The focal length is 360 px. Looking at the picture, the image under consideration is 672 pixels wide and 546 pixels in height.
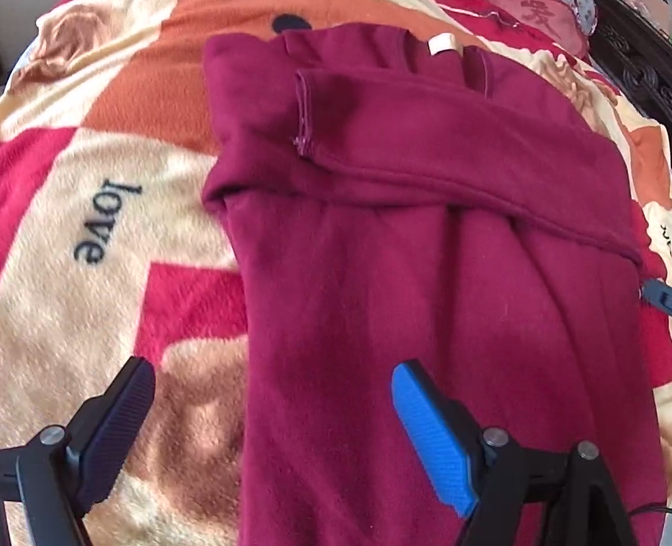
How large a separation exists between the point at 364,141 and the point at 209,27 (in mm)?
181

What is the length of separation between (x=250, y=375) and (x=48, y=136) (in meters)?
0.202

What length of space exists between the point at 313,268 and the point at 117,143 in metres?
0.141

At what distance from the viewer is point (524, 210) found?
0.225 meters

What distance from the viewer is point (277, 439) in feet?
0.439

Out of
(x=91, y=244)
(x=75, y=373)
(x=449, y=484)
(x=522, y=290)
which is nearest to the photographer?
(x=449, y=484)

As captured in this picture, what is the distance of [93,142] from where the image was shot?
0.170 m

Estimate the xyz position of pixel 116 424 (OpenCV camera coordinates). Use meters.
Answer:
(-0.054, 0.040, 0.073)

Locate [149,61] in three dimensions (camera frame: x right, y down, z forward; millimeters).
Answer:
(-135, -163, 209)

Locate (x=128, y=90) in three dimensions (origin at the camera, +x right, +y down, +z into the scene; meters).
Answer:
(-0.137, -0.128, 0.191)

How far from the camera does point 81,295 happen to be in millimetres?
140

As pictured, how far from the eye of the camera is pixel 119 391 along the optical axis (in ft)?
0.262

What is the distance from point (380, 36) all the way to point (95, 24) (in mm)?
276

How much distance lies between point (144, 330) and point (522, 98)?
359 mm

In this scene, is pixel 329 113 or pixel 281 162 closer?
pixel 281 162

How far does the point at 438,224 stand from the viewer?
206mm

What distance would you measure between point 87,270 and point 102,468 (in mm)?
120

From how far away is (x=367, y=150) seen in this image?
0.684ft

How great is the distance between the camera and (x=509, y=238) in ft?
0.738

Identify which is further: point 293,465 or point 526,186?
point 526,186

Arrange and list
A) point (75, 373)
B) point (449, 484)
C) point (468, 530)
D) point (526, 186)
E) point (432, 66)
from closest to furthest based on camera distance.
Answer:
point (468, 530), point (449, 484), point (75, 373), point (526, 186), point (432, 66)

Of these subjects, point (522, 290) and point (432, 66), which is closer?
point (522, 290)

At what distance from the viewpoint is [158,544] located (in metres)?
0.104
